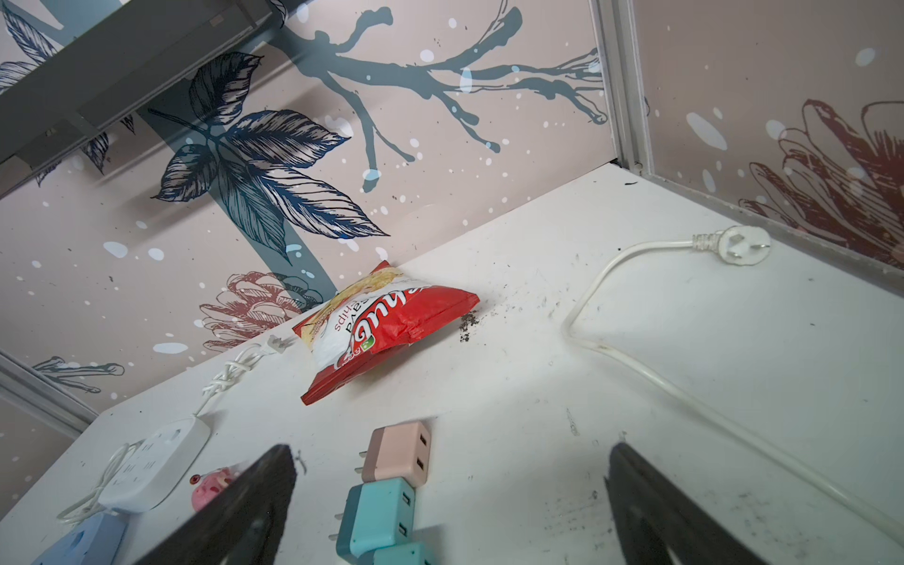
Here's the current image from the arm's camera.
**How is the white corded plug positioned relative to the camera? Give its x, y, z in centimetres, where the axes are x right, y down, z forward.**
(23.6, -2.7, 26.4)

